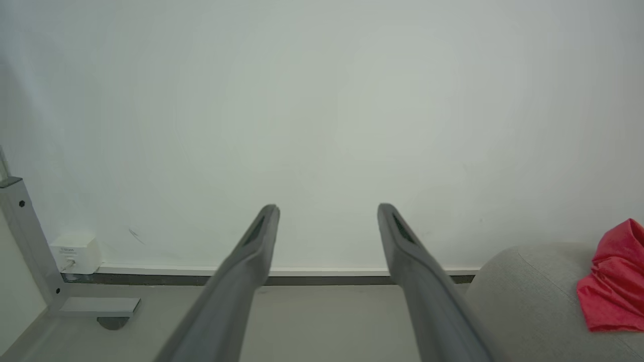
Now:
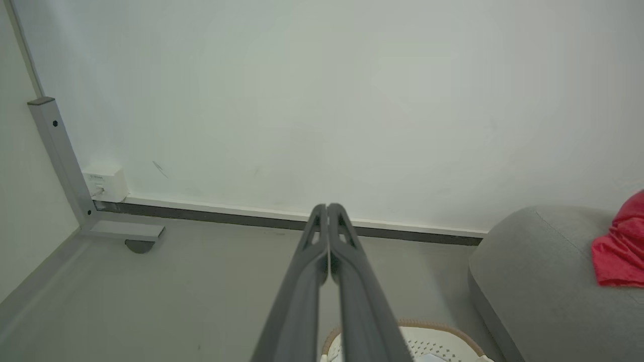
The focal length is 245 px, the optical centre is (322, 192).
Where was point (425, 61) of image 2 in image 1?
[394, 116]
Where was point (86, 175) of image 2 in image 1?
[56, 248]
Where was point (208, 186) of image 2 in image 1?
[187, 249]
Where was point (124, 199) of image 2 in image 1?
[97, 269]
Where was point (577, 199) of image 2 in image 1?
[555, 228]
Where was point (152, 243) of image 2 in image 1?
[126, 318]
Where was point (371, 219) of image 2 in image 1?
[359, 267]
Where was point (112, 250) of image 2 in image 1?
[83, 328]
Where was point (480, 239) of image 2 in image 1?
[472, 277]
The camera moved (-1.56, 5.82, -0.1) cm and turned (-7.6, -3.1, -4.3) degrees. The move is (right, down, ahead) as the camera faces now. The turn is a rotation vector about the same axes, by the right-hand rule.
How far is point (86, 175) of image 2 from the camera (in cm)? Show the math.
Match in image 1: (56, 248)
Lens distortion: too large to triangulate
Estimated depth: about 61.9 cm
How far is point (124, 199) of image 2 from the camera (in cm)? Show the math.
Match in image 1: (97, 269)
Lens distortion: too large to triangulate
Estimated depth: about 68.4 cm
